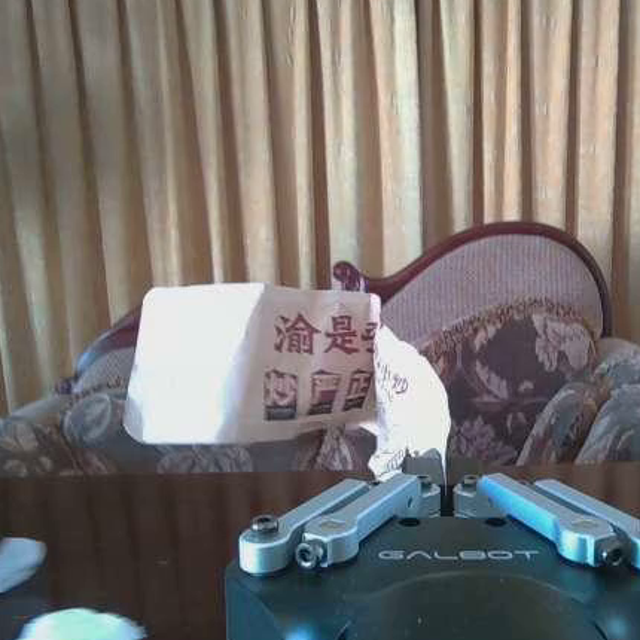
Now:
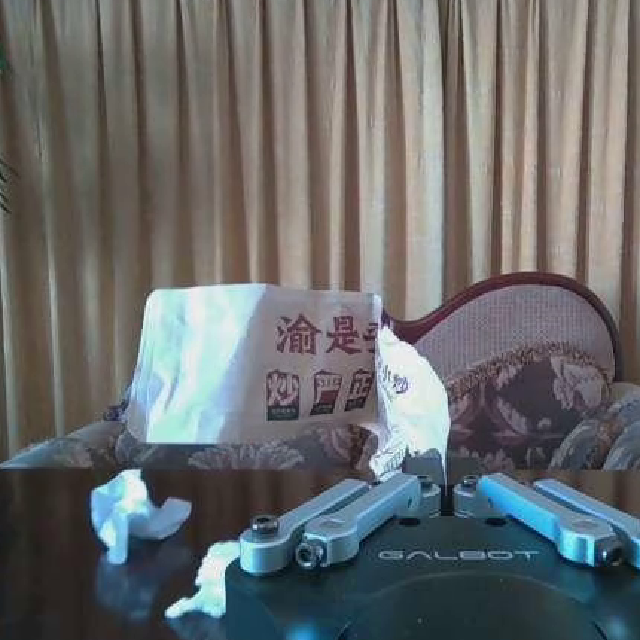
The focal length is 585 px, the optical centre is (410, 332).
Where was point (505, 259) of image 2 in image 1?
[487, 207]
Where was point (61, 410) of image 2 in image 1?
[11, 382]
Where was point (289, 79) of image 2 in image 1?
[243, 9]
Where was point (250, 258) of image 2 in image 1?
[210, 213]
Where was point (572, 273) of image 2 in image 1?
[559, 219]
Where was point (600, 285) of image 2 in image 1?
[589, 232]
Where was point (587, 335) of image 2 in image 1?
[573, 289]
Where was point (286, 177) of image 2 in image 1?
[245, 122]
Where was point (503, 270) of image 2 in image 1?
[485, 218]
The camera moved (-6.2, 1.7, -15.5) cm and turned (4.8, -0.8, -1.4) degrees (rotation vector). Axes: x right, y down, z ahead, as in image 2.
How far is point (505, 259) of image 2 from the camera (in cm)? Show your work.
Match in image 1: (487, 207)
Lens distortion: small
Without the rotation = (487, 207) rotated by (-4.8, 0.8, 1.4) degrees = (497, 259)
Parallax in x = 497 - 505 = -8 px, too small to triangulate
Depth by eye ≈ 249.5 cm
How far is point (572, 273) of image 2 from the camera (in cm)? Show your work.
Match in image 1: (559, 219)
Lens distortion: small
Without the rotation = (559, 219) rotated by (-4.8, 0.8, 1.4) degrees = (568, 273)
Parallax in x = 568 - 572 = -4 px, too small to triangulate
Depth by eye ≈ 246.0 cm
